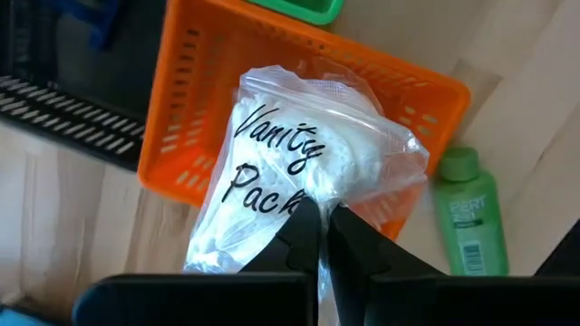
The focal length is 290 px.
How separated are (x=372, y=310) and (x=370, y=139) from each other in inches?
2.35

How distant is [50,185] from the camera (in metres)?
0.24

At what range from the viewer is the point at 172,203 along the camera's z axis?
240 mm

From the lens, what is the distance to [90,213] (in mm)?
249

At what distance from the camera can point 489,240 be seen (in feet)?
0.65

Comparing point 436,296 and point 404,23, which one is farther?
point 404,23

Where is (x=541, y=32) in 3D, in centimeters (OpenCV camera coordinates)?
(15.4, -8.2, 17.9)

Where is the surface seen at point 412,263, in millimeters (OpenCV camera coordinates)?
(26, 21, 62)

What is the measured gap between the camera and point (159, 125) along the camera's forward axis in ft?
0.53

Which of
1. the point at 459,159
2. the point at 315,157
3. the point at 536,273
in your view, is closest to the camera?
the point at 315,157

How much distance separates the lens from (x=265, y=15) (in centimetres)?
13.5

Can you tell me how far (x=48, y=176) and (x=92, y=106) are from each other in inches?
3.34

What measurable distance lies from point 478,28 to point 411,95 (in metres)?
0.06

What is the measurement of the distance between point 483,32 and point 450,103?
0.08 meters

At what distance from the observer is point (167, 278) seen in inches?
1.41

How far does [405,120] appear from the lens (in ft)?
0.59

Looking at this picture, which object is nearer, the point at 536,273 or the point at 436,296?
the point at 436,296
